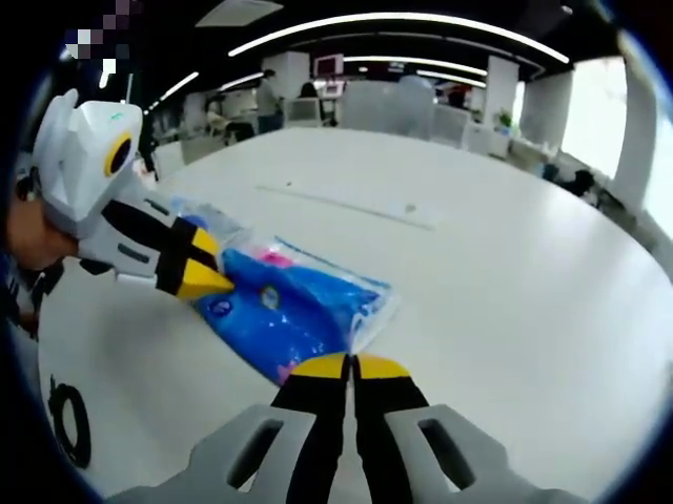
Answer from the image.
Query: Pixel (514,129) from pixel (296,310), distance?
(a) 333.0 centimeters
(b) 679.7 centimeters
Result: a
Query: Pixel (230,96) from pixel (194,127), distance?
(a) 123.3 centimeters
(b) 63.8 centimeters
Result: a
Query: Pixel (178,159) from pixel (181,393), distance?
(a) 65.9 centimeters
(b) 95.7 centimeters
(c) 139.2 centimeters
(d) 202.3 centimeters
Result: d
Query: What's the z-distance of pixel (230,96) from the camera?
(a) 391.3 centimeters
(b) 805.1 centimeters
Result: a
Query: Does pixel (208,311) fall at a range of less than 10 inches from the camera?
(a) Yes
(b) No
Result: a
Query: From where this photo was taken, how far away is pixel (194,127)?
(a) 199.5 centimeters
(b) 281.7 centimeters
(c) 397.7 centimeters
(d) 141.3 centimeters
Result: c
